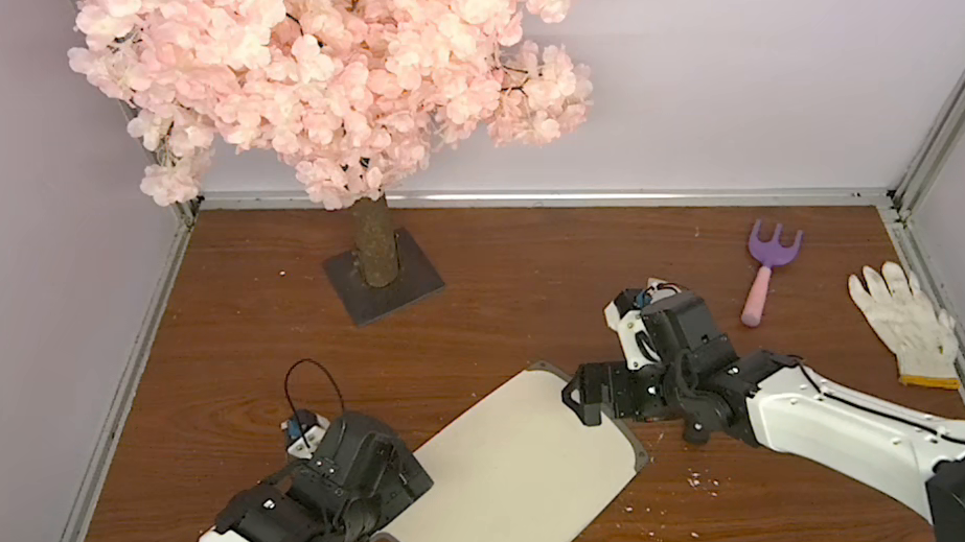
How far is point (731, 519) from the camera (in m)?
0.905
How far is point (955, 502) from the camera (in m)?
0.457
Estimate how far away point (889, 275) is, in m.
1.129
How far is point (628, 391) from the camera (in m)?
0.815
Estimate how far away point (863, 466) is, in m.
0.555
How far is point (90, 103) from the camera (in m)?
0.675
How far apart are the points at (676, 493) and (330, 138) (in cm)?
57.9
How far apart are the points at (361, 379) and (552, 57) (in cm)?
52.3
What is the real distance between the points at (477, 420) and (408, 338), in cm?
17.8
